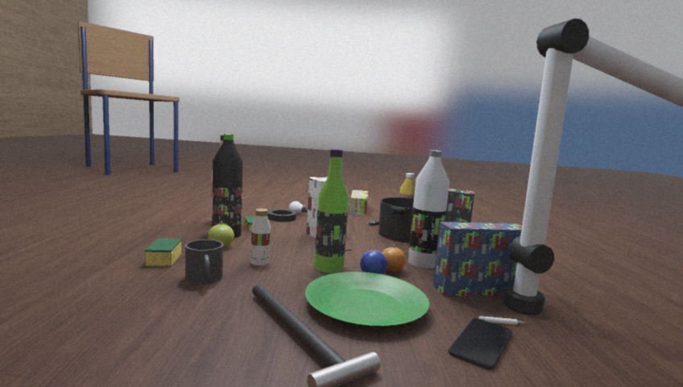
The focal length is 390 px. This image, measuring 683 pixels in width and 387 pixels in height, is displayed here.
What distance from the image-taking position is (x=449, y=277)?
2.875 ft

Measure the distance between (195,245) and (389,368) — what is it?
529mm

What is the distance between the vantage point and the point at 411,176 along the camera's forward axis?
60.36 inches

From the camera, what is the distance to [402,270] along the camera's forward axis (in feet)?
3.37

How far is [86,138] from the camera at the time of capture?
2.40 metres

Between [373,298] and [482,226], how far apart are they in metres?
0.30

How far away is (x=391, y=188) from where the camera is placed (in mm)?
2431

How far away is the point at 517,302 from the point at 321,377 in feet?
1.61

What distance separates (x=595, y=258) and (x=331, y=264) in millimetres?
880

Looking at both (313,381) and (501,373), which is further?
(501,373)

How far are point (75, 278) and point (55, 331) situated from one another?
0.762 ft

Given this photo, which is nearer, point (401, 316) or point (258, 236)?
point (401, 316)

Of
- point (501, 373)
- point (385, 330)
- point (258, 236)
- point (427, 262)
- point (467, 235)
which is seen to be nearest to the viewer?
point (501, 373)

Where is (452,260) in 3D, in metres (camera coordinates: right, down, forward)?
(0.244, 0.148, 0.870)

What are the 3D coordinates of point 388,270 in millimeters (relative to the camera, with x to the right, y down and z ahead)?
(119, 195, 1000)

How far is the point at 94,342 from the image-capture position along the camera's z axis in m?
0.62

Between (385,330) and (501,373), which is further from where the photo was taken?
(385,330)

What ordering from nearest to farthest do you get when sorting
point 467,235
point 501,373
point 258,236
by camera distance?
point 501,373, point 467,235, point 258,236

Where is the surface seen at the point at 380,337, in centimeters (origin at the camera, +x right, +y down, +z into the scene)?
(6.8, 25.2, 69.1)

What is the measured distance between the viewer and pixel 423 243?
1.05 meters

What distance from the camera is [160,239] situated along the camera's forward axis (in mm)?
1008

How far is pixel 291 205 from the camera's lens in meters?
1.55

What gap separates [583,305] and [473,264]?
0.26 m
